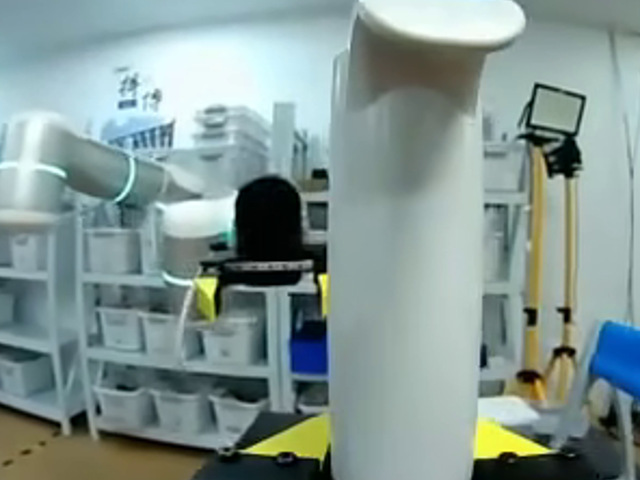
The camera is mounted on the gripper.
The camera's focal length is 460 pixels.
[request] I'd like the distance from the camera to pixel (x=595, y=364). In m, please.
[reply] Roughly 0.474 m from the viewpoint.
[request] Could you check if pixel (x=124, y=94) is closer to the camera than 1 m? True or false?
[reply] false
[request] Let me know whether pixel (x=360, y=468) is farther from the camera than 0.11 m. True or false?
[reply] false
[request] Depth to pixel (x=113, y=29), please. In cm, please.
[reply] Depth: 285.6 cm.
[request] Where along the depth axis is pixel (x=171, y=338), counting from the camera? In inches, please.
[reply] Depth: 86.6 in.
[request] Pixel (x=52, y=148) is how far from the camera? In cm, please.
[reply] I'd say 60.7 cm.
